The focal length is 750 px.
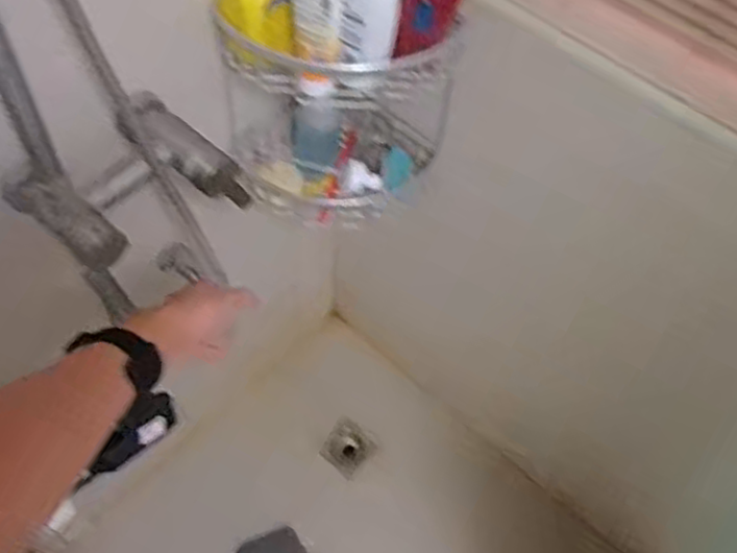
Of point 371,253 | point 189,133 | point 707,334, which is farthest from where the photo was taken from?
point 371,253

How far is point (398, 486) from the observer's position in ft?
5.079

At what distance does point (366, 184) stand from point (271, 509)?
2.478 feet

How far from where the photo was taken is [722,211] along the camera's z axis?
1340 millimetres

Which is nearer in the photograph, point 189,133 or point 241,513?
point 189,133

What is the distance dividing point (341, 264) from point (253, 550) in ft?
1.872

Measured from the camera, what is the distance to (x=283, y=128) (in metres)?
1.078

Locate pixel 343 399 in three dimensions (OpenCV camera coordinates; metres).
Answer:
(-0.052, 0.253, 1.546)

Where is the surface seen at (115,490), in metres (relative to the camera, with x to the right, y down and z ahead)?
(-0.470, 0.398, 1.394)

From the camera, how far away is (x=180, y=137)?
815mm

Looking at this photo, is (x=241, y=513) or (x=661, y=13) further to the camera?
(x=241, y=513)

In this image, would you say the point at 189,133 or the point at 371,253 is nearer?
the point at 189,133

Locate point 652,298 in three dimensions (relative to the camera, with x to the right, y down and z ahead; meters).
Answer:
(0.541, 0.043, 1.426)

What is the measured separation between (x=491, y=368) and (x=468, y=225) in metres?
0.300

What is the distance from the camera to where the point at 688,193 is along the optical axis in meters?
1.368

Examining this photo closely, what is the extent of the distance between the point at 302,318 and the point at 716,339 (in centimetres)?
77.9

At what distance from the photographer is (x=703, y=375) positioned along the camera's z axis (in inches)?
53.77

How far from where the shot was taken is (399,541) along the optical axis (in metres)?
1.525

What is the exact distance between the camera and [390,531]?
5.019 feet

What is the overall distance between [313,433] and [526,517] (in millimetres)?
456

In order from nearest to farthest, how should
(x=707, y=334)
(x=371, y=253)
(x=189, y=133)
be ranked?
(x=189, y=133) → (x=707, y=334) → (x=371, y=253)

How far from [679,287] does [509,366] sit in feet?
1.196

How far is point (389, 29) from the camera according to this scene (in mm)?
803
